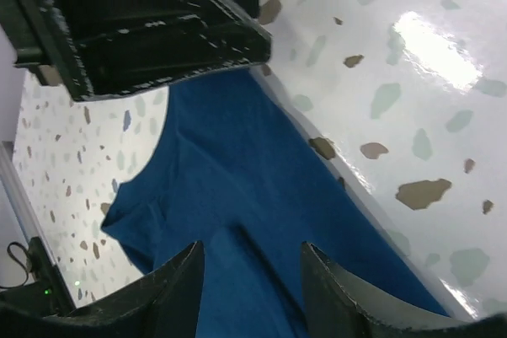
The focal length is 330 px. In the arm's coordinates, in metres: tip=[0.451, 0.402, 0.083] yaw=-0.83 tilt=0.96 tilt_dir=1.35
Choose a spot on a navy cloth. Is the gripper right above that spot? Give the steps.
Navy cloth: pixel (232, 180)
Where the gripper would land: (313, 228)
Gap right in the image ≈ -0.064 m
Gap up in the image ≈ 0.025 m
Image right, in the arm's axes = (cos(yaw), sin(yaw)) = (cos(-0.83), sin(-0.83)) = (0.675, -0.738)
Image up, in the arm's axes = (-sin(yaw), cos(yaw)) = (0.738, 0.675)
Move = gap right · image right + gap up · image up = -0.064 · (0.675, -0.738) + 0.025 · (0.738, 0.675) = (-0.025, 0.064) m
New position = tip + move = (0.451, 0.402) + (-0.025, 0.064) = (0.426, 0.466) m
Length of the move = √((-0.025)² + 0.064²) = 0.069 m
Lined up (within 0.02 m)? 0.069 ≥ 0.02, so no
